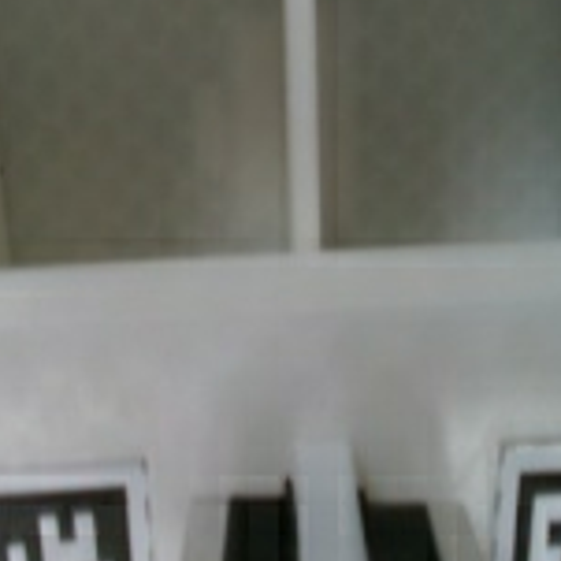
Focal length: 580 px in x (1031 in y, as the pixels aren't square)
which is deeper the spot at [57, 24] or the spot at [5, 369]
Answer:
spot at [57, 24]
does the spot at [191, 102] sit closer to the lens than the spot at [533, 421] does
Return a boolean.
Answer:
false
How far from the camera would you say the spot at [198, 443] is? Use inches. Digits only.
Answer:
2.8
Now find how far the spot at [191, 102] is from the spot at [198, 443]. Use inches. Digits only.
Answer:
2.4
